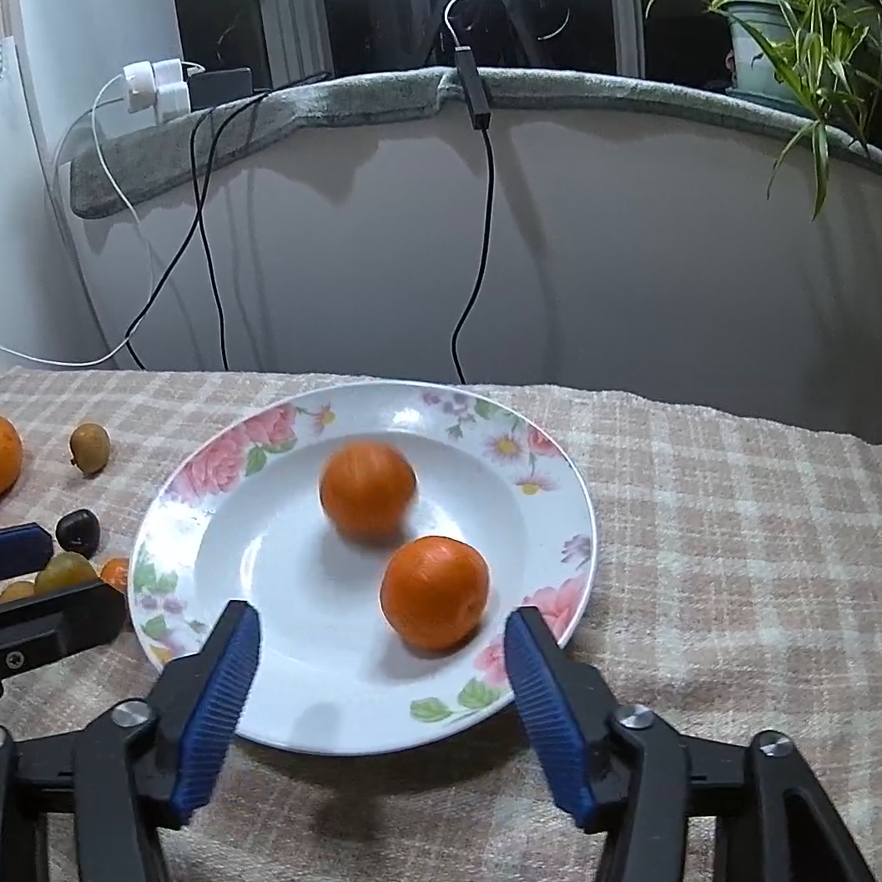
- Pushed sideways the short way to the frame's border, which border does the white floral plate at column 237, row 523 hit, right or left?
- left
- If the white floral plate at column 237, row 523 were slid sideways to the nearer side edge of the photo, which edge would it reach, left or right?
- left
- Would a computed width ratio of the orange fruit at column 436, row 580 over the white floral plate at column 237, row 523 above one be a mistake?
- yes
- Is the arm more likely to bump nearby things while moving the white floral plate at column 237, row 523 than while moving the orange fruit at column 436, row 580?
- yes
